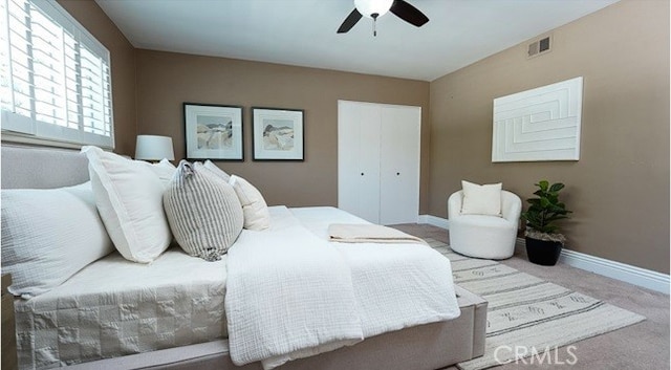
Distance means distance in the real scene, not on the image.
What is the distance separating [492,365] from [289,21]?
124 inches

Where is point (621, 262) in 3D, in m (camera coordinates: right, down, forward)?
(2.53, 0.69, 2.50)

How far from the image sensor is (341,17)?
2.73m

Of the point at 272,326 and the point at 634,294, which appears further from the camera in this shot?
the point at 634,294

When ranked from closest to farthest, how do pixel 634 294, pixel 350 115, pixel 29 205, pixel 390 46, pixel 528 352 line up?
pixel 29 205 < pixel 528 352 < pixel 634 294 < pixel 390 46 < pixel 350 115

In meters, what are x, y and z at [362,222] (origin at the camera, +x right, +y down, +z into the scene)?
(0.19, 0.27, 1.99)

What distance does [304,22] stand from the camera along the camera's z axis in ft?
9.28

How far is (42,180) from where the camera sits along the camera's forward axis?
4.34 feet

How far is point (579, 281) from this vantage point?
8.04ft

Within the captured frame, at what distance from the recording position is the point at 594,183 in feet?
8.75

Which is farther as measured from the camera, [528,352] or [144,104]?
[144,104]

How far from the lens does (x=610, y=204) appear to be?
8.43 feet

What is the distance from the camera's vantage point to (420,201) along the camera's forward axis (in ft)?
16.1

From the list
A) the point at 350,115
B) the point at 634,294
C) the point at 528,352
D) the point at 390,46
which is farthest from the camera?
the point at 350,115

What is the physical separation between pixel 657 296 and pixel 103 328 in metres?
3.49

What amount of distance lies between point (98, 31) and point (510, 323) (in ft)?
12.9

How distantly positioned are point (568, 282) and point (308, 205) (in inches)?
120

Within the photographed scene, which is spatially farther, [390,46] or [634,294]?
[390,46]

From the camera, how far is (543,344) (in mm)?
1587

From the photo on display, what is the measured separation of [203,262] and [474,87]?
4.11m

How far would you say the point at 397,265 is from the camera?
1.25 meters

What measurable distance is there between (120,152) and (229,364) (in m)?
2.87

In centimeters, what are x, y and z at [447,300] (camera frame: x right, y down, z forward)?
(50, 52, 127)
